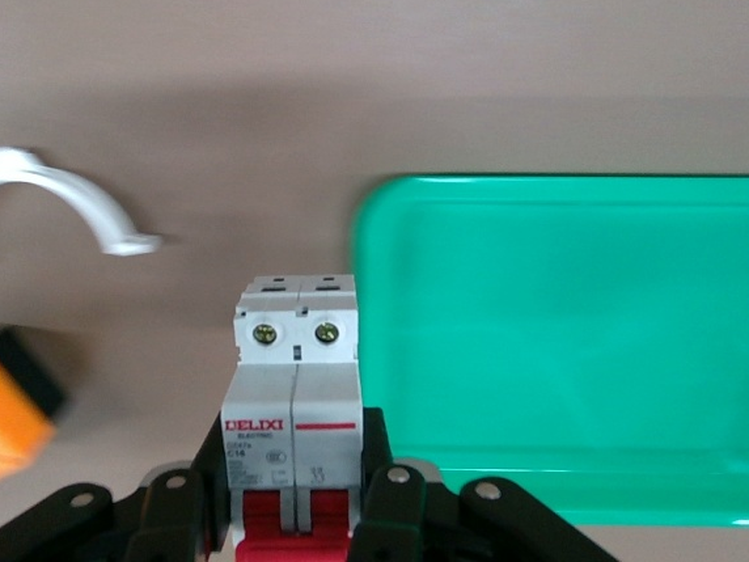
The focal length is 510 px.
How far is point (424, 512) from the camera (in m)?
0.10
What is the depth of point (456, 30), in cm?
28.6
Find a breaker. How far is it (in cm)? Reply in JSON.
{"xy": [293, 398], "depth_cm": 13.3}
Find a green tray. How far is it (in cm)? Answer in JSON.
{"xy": [555, 326], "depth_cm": 34.9}
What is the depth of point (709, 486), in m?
0.38
